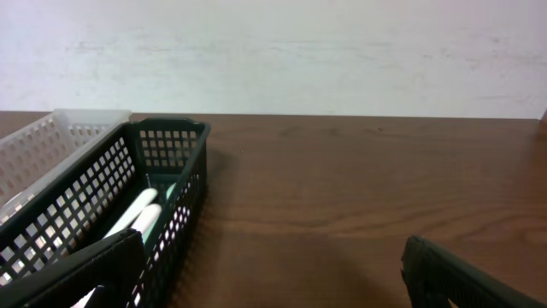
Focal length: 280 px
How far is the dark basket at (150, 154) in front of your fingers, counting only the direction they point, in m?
0.289 m
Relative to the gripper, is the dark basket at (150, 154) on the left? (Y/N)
Y
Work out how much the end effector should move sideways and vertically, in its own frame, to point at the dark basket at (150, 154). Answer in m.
left 0.175 m; down 0.096 m
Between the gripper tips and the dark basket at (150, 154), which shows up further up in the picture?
the dark basket at (150, 154)
